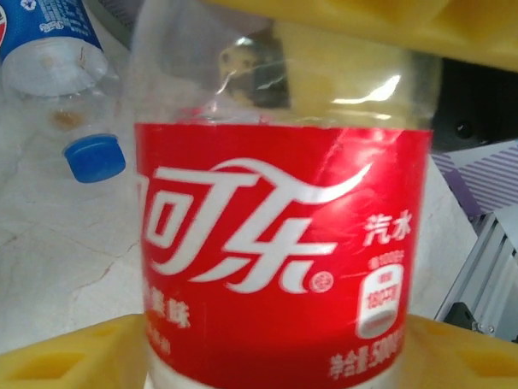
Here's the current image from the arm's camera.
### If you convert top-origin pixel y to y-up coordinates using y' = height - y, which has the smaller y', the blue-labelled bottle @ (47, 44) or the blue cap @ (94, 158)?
the blue cap

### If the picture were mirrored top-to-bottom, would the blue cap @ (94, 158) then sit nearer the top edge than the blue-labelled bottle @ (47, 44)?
yes

